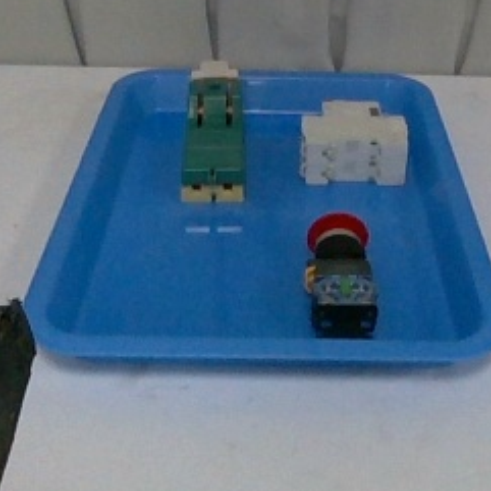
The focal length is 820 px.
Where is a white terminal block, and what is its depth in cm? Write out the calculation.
Location: (353, 141)
Edges: (302, 142), (406, 142)
Size in pixels = 406 - 302 = 104 px
Physical size ≈ 7.4 cm
Depth = focal length * physical size / size in pixels = 820 * 7.4 / 104 = 58.3 cm
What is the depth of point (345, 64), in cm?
73.4
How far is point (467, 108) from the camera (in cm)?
70.1
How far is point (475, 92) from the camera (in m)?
0.728
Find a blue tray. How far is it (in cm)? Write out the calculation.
Location: (149, 274)
Edges: (59, 213), (475, 221)
Size in pixels = sqrt((475 - 59)^2 + (221 - 213)^2) = 416 px
Physical size ≈ 25.8 cm
Depth = focal length * physical size / size in pixels = 820 * 25.8 / 416 = 50.9 cm
